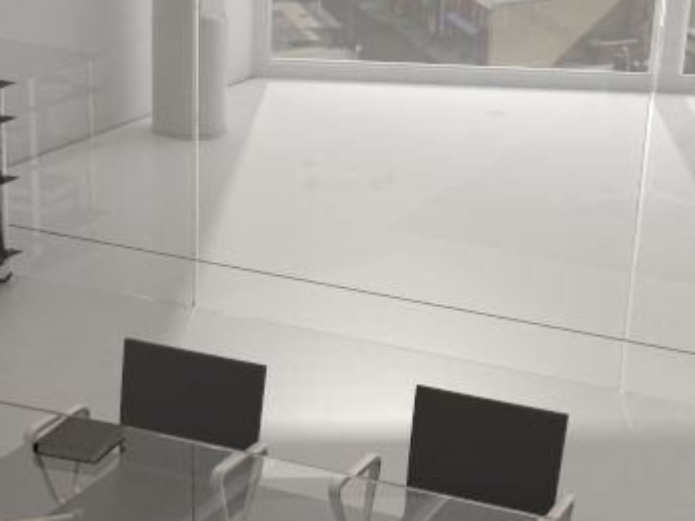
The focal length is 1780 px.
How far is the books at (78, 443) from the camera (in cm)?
435.4
